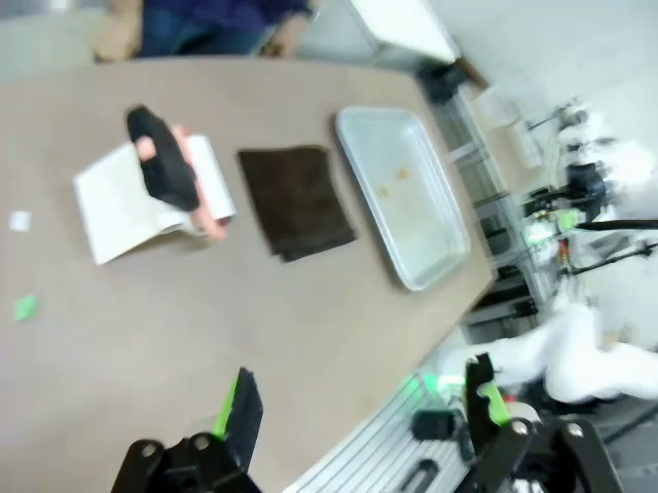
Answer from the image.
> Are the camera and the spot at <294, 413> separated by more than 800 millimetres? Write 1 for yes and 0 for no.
0
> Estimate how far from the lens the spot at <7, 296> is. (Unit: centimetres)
It's about 26.2 centimetres away.
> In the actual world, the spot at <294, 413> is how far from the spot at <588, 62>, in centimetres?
About 409.9 centimetres.
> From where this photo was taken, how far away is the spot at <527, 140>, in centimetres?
About 237.3 centimetres from the camera.
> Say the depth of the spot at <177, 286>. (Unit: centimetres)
It's about 39.7 centimetres away.
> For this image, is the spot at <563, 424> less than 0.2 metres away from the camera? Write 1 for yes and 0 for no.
1
